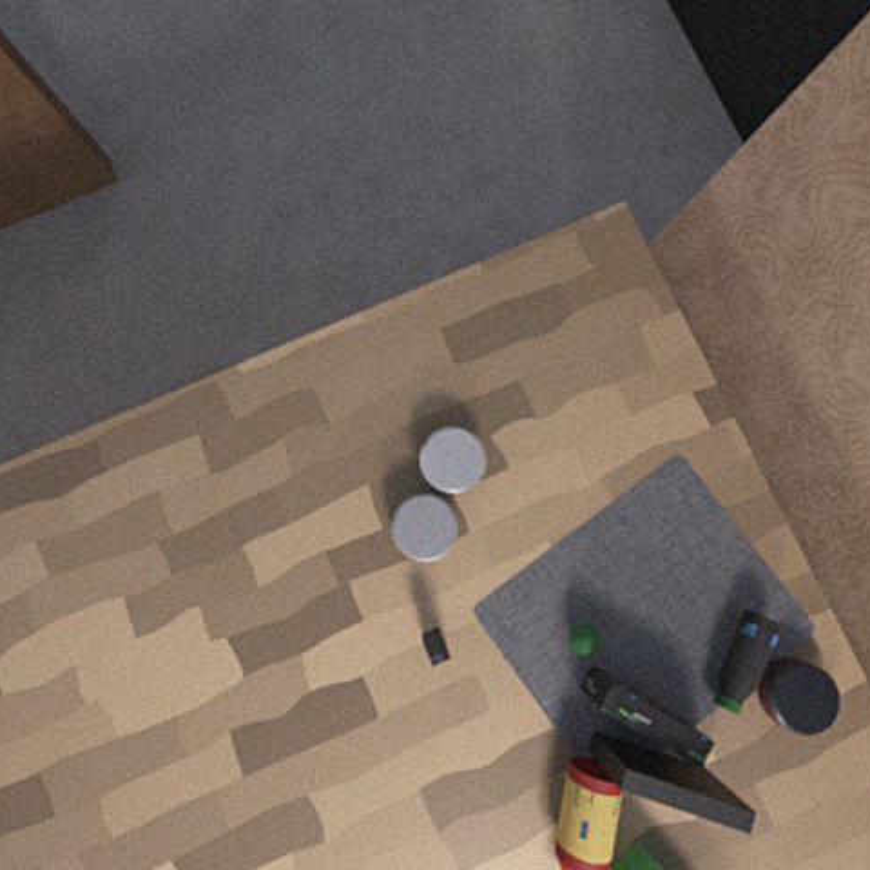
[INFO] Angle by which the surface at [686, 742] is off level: 1 degree
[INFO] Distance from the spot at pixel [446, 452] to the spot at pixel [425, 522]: 9.3 centimeters
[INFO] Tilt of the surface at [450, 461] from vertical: 90 degrees
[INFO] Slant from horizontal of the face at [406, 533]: 1 degree
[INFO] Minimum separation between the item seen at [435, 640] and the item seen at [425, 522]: 8.6 centimeters
